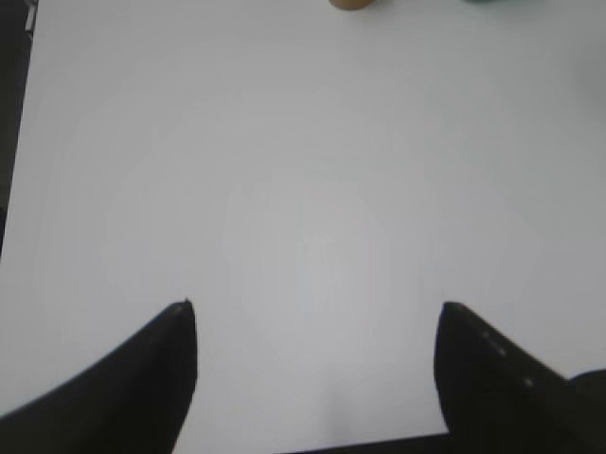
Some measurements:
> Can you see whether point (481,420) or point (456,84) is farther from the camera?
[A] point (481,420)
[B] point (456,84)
B
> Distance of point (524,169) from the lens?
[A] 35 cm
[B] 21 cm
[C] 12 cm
A
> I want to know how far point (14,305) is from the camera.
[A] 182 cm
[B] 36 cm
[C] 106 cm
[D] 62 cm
B
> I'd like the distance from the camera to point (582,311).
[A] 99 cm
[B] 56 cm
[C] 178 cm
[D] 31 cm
D
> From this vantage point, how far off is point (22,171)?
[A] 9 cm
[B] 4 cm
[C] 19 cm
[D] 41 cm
D
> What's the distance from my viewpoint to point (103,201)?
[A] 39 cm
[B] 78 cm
A
